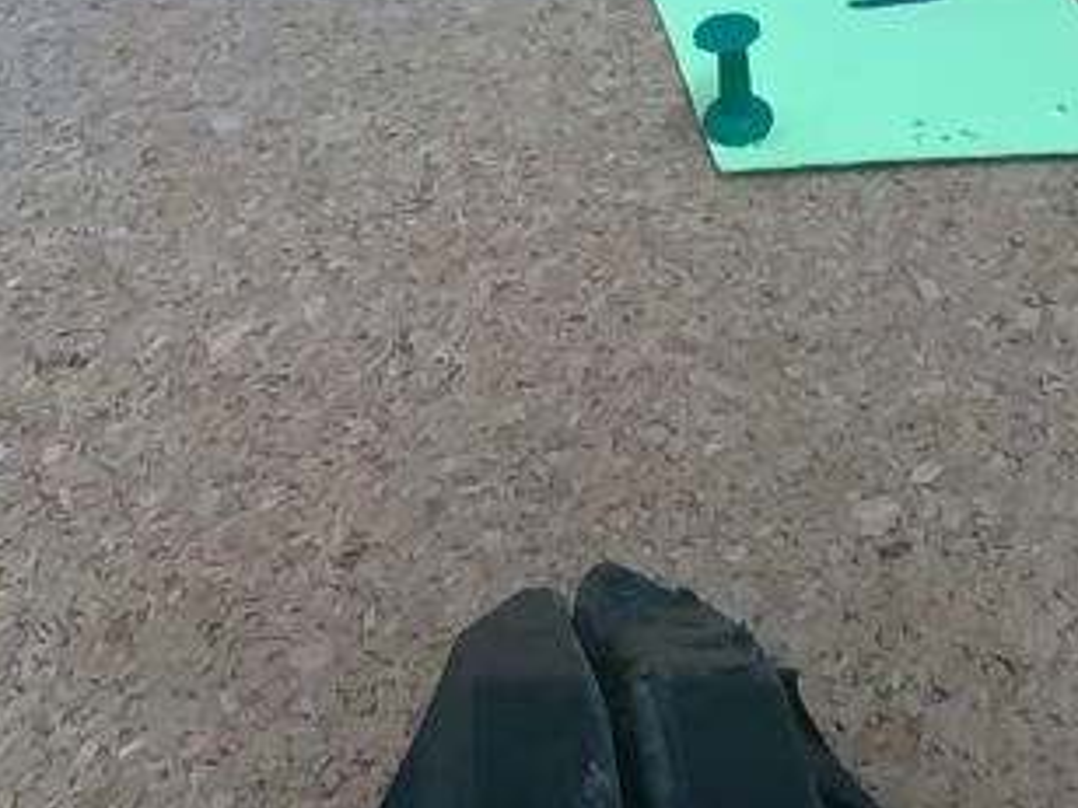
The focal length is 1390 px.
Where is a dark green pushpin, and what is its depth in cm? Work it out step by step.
Pixel: (729, 82)
Edge pixels: (726, 14), (741, 146)
Size in the image = sqrt((741 - 726)^2 + (146 - 14)^2) = 133 px
Physical size: about 1.4 cm
Distance from the camera = focal length * physical size / size in the image = 1390 * 1.4 / 133 = 14.6 cm
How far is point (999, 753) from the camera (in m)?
0.102
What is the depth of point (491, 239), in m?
0.141
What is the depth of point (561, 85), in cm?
15.9
